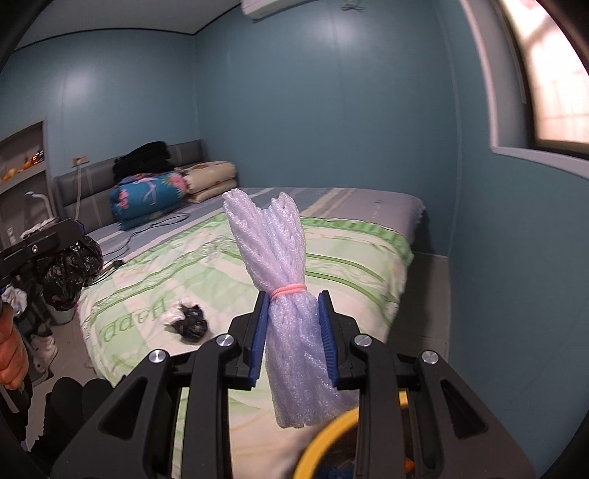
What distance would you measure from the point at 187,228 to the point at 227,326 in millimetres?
977

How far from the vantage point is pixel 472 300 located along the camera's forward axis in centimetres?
65.5

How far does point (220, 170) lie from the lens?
2.065 meters

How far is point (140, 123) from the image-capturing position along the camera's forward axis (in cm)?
174.7

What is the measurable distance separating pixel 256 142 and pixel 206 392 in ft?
7.351

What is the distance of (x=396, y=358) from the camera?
0.069 m

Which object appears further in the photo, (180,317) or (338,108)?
(338,108)

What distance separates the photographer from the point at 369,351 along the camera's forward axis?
0.232 ft

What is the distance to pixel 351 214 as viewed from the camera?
1134 mm

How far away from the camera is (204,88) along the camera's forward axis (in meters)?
2.102

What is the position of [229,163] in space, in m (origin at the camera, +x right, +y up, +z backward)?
(-0.668, 0.779, -2.169)

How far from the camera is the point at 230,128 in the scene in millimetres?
2120

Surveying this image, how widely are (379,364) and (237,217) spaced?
0.117 m

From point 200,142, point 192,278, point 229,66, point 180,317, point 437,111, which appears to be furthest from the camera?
point 200,142

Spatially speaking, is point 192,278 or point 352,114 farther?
point 352,114

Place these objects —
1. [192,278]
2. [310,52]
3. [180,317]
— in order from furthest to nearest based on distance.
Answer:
[310,52], [192,278], [180,317]

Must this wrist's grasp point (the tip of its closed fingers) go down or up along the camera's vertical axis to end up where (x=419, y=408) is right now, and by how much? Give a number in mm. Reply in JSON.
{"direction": "down", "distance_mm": 17}

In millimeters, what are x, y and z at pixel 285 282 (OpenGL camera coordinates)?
(-5, -24, -125)

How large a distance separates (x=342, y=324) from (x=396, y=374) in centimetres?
3.7

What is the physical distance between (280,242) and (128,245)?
1380 millimetres

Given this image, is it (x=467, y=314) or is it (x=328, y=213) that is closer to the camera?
(x=467, y=314)

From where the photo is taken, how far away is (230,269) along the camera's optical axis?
688 millimetres

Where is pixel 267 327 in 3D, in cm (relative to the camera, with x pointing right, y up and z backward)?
(-1.3, -4.4, -10.7)

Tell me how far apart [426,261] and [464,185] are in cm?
64.7

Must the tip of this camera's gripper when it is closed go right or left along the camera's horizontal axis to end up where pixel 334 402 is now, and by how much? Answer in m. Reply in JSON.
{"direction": "right", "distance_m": 0.019}

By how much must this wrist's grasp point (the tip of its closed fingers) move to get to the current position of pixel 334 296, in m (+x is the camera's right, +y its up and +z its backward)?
(0.090, -0.090, -0.364)

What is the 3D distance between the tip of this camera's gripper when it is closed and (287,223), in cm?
5.1
